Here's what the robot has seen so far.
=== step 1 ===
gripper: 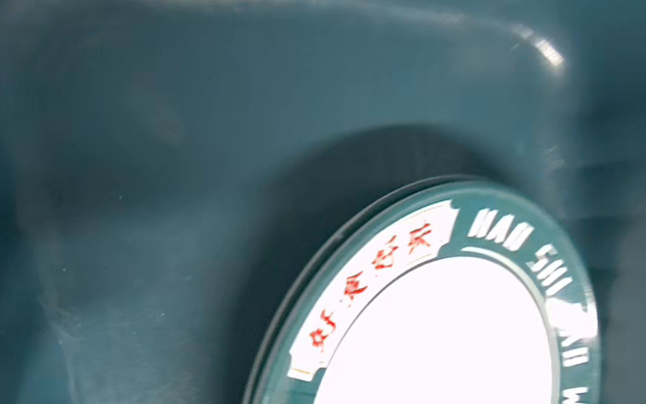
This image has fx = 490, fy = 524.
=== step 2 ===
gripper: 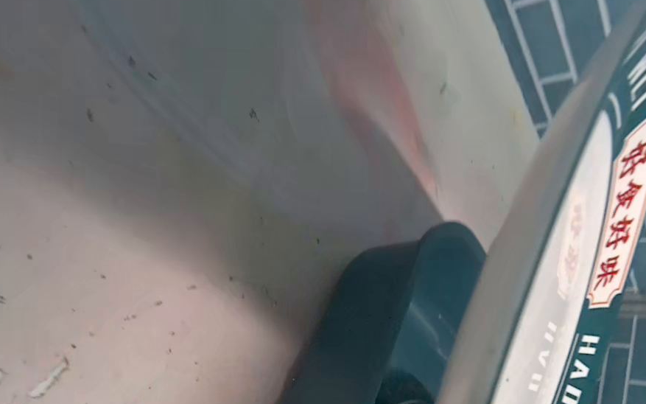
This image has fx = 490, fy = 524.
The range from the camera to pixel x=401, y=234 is 14.5 inches.
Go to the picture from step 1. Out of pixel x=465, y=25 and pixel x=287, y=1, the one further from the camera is pixel x=465, y=25.
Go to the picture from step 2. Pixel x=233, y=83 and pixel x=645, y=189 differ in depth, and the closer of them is pixel x=645, y=189.
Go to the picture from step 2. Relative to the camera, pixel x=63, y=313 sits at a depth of 7.9 inches.
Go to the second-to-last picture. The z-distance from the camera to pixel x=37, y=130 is 5.5 inches.
